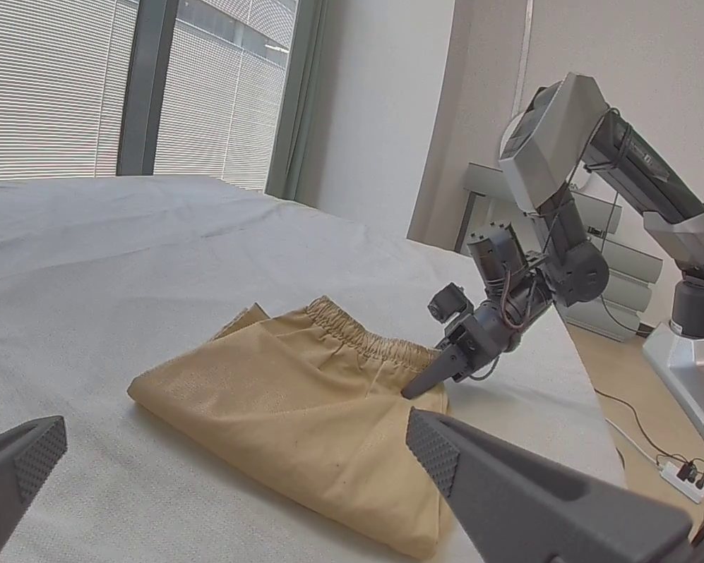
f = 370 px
**The spot at column 258, row 449 — depth?**
approximately 0.238 m

**The spot at column 525, row 321 — depth?**
approximately 0.407 m

**The spot at column 128, row 320 — depth?**
approximately 0.361 m

**The spot at column 151, row 70 — depth?**
approximately 1.119 m

**The spot at column 526, row 53 — depth?**
approximately 2.346 m

**The spot at column 218, row 135 — depth?**
approximately 1.658 m

**How far away from the viewer does the spot at column 68, row 468 sit?**
approximately 0.184 m

